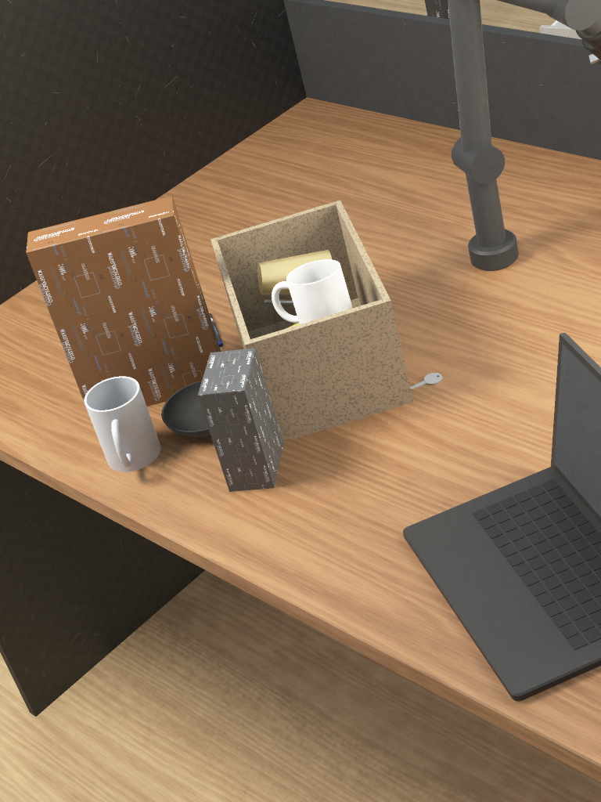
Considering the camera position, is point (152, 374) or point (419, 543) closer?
point (419, 543)

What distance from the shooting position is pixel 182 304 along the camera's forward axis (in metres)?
2.085

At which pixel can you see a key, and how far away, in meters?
[429, 381], 2.071 meters

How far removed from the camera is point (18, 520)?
8.792 feet

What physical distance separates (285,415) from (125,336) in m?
0.269

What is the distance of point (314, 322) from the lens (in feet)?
6.384

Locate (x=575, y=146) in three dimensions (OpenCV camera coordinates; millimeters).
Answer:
(458, -424, 2475)

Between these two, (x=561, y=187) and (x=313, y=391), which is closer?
(x=313, y=391)

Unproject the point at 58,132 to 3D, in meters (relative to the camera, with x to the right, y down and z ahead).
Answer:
(-0.407, -0.451, 2.499)

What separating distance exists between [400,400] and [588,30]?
1.858ft

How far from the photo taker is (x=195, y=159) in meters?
2.735

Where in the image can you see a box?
(241, 420)

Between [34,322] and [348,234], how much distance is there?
1.987 ft

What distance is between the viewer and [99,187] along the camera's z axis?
2.595m

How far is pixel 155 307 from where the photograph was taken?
2.083 meters

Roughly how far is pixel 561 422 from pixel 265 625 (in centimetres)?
124.6

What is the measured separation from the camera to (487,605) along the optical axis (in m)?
1.693

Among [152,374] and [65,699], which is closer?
[152,374]

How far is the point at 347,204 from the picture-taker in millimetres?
2526
